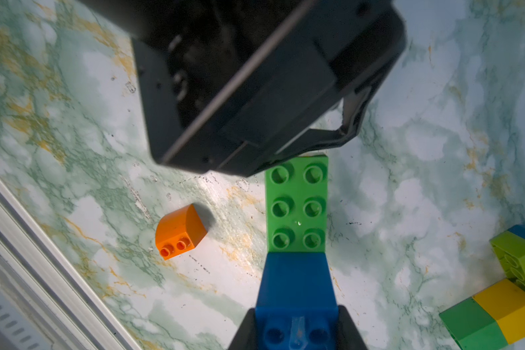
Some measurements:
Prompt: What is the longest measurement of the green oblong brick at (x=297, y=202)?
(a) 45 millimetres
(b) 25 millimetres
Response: (a)

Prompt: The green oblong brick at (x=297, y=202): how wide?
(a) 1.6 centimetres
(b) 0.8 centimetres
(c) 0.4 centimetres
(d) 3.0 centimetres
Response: (d)

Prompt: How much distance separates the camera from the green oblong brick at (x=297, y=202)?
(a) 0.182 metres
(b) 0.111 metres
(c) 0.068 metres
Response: (b)

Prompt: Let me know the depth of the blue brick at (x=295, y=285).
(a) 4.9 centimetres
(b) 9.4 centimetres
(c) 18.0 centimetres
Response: (b)

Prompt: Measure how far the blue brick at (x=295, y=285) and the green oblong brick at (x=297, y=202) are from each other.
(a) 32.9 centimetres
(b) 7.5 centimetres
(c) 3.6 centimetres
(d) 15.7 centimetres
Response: (c)

